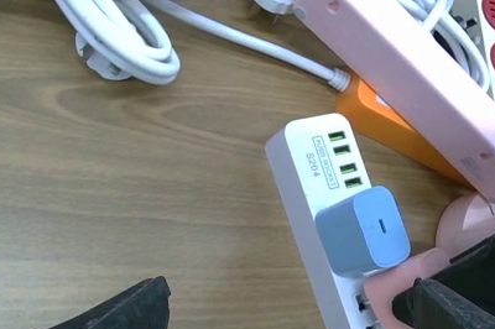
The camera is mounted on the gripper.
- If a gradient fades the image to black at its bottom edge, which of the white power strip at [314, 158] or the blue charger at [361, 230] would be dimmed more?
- The blue charger.
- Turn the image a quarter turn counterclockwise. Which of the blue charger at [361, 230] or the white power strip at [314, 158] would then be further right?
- The blue charger.
